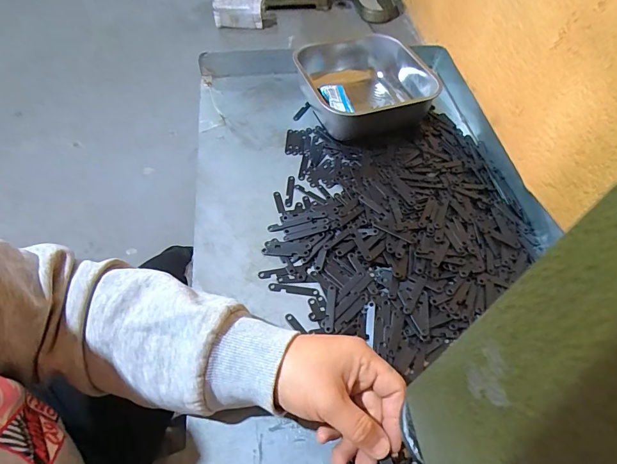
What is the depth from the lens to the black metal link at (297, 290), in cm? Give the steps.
Edge pixels: (268, 286), (320, 293)
True span parallel to the image plane ≈ 5.4 cm
Span in the image = √((320 − 268)² + (293 − 286)²) = 52 px
Focal length ≈ 380 px
Distance = focal length × true span ÷ span in the image = 380 × 5.4 ÷ 52 = 39.5 cm
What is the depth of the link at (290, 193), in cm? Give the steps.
Edge pixels: (291, 175), (288, 207)
True span parallel to the image plane ≈ 4.0 cm
Span in the image = √((291 − 288)² + (207 − 175)²) = 32 px
Distance = focal length × true span ÷ span in the image = 380 × 4.0 ÷ 32 = 47.5 cm
